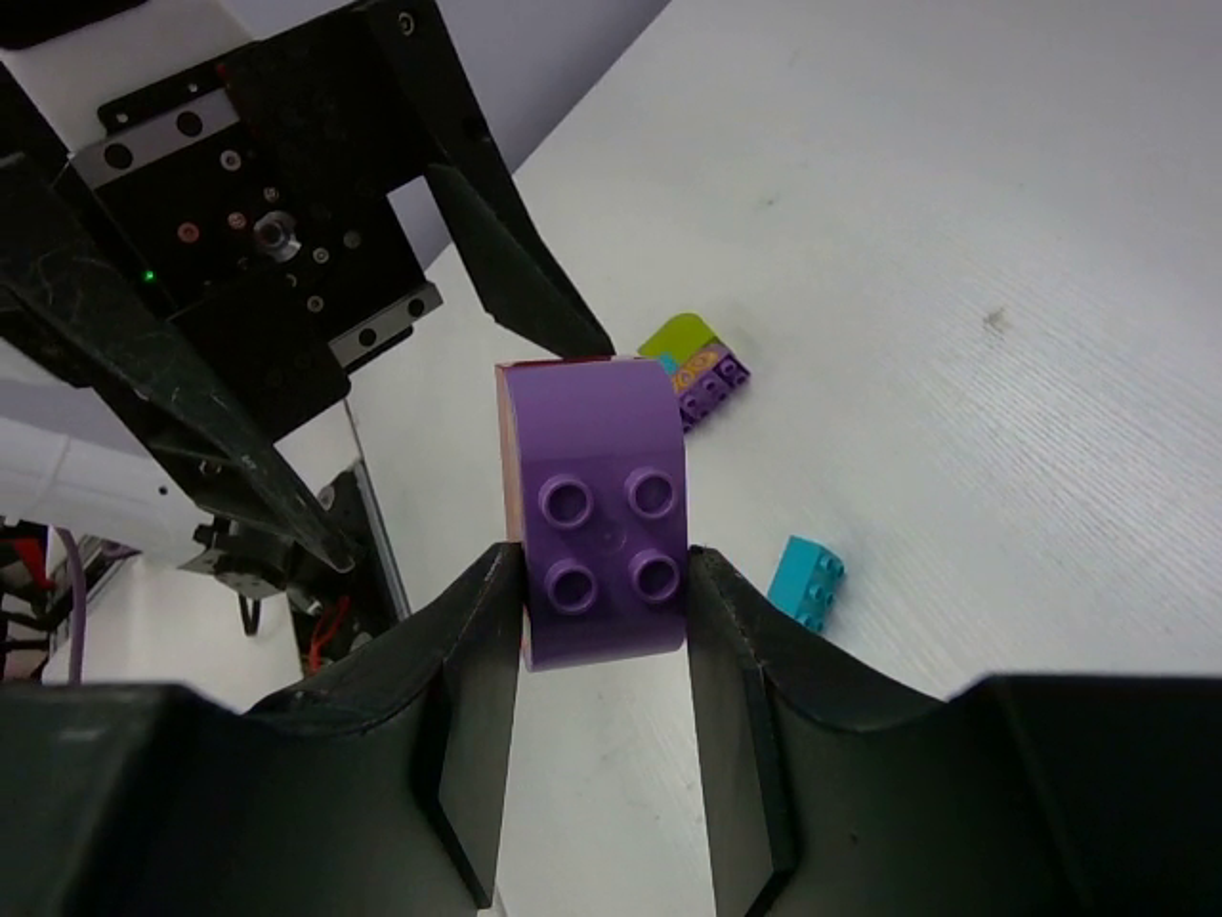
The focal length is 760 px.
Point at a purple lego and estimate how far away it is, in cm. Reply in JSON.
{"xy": [592, 428], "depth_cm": 13.9}
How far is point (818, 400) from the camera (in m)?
0.456
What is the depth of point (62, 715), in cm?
3.4
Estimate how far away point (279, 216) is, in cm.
22.0
